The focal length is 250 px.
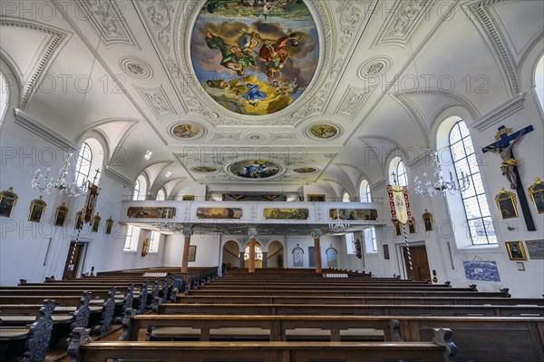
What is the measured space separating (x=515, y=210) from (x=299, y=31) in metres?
7.07

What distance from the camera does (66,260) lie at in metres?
9.33

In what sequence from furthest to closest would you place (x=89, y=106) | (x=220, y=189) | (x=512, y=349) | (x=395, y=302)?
(x=220, y=189) → (x=89, y=106) → (x=395, y=302) → (x=512, y=349)

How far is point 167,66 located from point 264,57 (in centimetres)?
291

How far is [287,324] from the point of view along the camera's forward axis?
2.47 meters

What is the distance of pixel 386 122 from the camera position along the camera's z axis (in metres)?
10.2

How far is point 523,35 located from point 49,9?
10.6 m

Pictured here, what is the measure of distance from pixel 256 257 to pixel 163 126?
15431 millimetres

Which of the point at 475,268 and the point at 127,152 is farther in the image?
the point at 127,152

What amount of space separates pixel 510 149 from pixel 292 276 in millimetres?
8575

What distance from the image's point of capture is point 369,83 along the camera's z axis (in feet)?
27.3

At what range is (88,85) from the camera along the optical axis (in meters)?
7.79

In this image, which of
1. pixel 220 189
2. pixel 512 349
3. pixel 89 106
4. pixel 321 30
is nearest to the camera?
pixel 512 349

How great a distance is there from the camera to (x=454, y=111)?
26.8ft

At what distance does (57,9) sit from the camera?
552 cm

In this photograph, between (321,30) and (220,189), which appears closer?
(321,30)

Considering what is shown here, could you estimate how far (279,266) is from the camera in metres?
22.4

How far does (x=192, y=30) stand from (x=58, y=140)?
605cm

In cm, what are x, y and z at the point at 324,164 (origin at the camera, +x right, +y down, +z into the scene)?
(314, -98, 1502)

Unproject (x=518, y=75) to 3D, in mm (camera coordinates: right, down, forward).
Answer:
(5979, -2555, 6055)

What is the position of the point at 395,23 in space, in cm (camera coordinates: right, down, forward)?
(303, -386, 611)

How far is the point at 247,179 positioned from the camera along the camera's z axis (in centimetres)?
1789

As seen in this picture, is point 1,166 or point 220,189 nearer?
point 1,166
